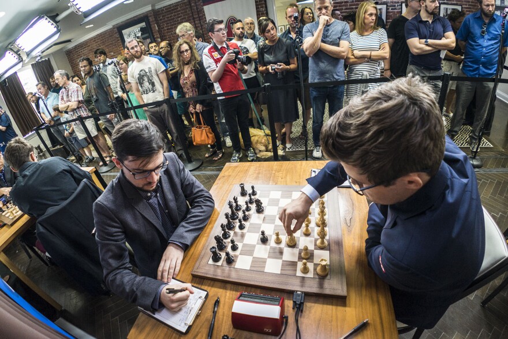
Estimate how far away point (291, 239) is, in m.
1.212
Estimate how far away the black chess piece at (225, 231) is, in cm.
134.5
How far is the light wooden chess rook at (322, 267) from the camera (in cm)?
104.6
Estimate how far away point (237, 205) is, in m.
1.510
